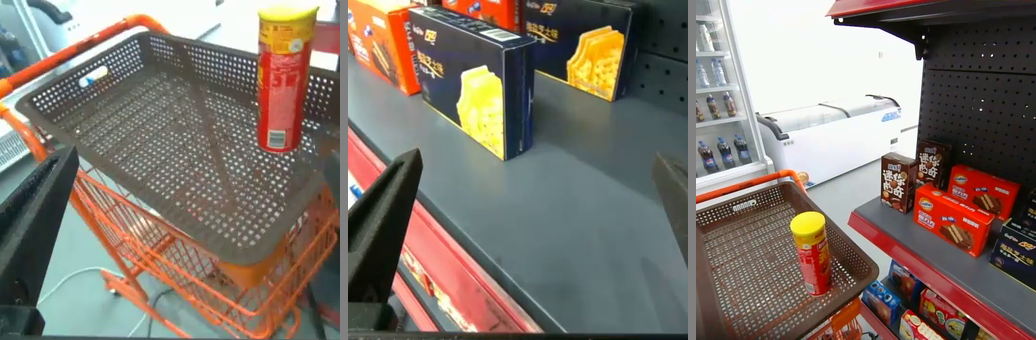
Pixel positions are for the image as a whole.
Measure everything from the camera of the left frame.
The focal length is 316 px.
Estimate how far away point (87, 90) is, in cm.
66.8
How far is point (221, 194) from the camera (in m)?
0.463
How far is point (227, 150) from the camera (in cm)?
52.0
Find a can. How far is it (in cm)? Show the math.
Pixel: (283, 78)
Opposite edges: (258, 80), (307, 80)
Size in pixels = 307 - 258 = 49 px
Real size ≈ 6.0 cm
Depth = focal length × real size / size in pixels = 316 × 6.0 / 49 = 38.7 cm
